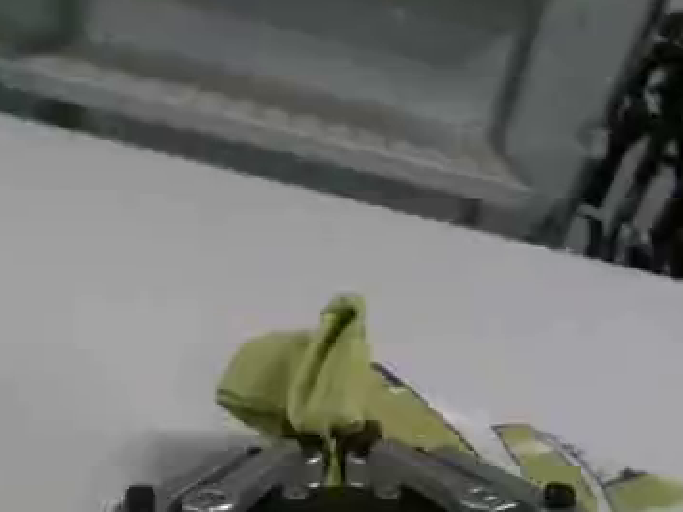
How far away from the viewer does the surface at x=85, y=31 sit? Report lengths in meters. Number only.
1.30
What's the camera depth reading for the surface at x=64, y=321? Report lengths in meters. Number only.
0.31
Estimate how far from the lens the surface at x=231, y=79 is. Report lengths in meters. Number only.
1.26
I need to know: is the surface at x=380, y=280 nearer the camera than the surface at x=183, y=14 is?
yes
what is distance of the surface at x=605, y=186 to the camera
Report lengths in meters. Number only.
1.33
